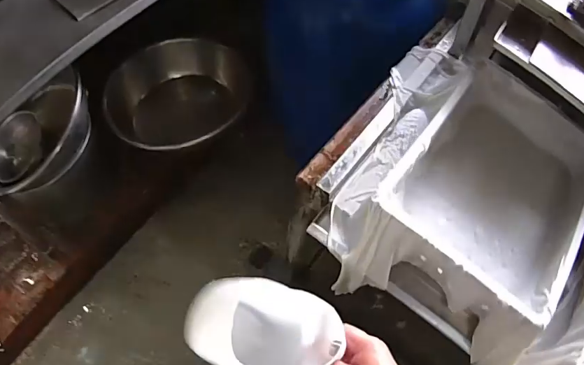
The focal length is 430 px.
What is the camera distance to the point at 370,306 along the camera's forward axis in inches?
58.99

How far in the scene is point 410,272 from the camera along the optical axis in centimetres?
74.2

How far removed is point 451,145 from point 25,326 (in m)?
1.539

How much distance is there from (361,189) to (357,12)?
579 mm

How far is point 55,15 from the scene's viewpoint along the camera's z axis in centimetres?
106.2

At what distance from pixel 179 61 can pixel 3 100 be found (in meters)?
0.857

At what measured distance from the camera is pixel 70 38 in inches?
39.82

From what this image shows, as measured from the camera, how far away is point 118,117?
5.167 ft

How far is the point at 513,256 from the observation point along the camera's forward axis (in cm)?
75.6

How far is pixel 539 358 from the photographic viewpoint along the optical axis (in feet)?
1.986

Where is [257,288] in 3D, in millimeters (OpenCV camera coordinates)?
(-45, 139, 557)

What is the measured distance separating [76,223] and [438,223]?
1.277 meters

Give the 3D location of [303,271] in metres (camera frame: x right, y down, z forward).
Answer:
(0.035, 0.271, 1.296)

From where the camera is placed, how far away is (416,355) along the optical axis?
1522 millimetres

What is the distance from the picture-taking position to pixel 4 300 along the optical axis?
52.14 inches

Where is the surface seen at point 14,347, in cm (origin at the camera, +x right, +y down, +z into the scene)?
(-107.1, 61.5, 132.5)
